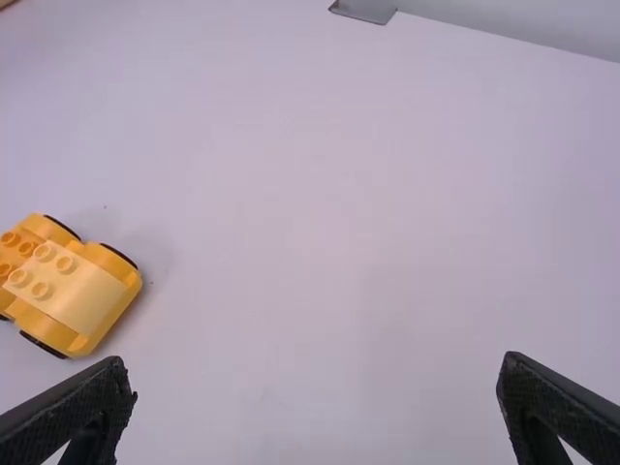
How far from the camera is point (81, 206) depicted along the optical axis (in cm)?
26.4

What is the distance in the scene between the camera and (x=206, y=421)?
0.613ft

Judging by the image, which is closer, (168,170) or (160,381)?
(160,381)

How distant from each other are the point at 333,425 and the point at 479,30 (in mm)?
368

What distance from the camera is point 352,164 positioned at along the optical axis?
0.893ft

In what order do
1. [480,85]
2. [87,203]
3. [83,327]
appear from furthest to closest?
1. [480,85]
2. [87,203]
3. [83,327]

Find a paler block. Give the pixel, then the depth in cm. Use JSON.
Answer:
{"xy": [80, 299], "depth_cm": 18.9}

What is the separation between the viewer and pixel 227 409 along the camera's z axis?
0.622 feet

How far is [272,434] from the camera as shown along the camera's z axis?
7.18 inches

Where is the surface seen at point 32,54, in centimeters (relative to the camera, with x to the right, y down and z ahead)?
(-27.3, -17.8, 36.8)

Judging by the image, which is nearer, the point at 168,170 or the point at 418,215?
the point at 418,215

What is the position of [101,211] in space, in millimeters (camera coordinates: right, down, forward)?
(-145, -17, 260)

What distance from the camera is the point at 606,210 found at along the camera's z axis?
0.794 ft

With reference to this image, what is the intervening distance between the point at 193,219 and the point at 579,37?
37.8cm

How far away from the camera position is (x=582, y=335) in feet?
0.659

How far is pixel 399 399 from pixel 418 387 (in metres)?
0.012

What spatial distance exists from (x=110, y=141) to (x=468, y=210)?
0.889ft

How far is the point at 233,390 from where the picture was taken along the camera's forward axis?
19.4 cm
